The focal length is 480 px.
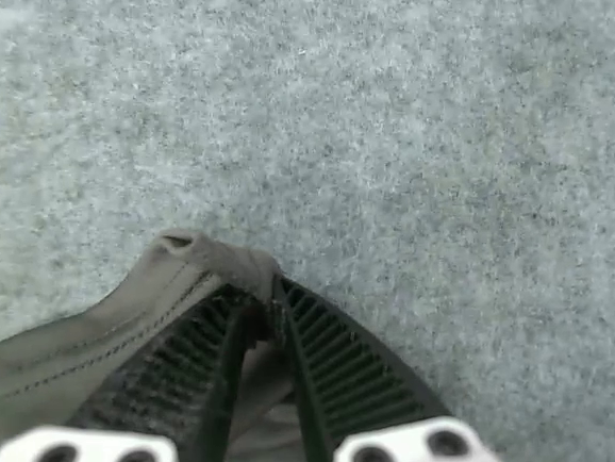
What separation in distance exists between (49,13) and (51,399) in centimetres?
12.5

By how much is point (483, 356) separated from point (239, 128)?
0.363 ft

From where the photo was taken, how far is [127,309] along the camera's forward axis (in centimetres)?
14.3

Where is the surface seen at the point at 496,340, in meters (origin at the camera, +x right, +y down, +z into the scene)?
(0.063, 0.036, 0.162)

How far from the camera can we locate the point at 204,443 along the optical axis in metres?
0.09

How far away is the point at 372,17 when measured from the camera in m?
0.17

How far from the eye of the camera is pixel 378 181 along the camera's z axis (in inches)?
6.44

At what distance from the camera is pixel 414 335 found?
0.16 meters

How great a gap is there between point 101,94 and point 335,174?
82 mm

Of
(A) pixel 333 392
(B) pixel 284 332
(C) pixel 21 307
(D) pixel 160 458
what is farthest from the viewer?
(C) pixel 21 307

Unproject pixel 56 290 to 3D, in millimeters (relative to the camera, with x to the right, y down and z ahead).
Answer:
(-80, 19, 154)

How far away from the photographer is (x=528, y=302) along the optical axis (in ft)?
0.54

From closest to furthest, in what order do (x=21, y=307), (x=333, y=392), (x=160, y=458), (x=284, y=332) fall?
(x=160, y=458)
(x=333, y=392)
(x=284, y=332)
(x=21, y=307)

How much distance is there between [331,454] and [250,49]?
5.14 inches

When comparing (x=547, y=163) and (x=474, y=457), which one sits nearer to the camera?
(x=474, y=457)

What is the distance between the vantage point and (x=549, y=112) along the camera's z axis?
169 millimetres

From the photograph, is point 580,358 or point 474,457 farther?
point 580,358

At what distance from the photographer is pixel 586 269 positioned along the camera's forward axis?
167 mm

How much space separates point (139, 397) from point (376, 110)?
11.7cm

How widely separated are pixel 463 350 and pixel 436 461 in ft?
0.30

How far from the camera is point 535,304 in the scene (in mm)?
164

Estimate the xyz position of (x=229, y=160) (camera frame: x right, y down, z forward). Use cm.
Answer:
(-2.6, -2.4, 16.0)

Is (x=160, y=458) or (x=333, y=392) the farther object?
(x=333, y=392)
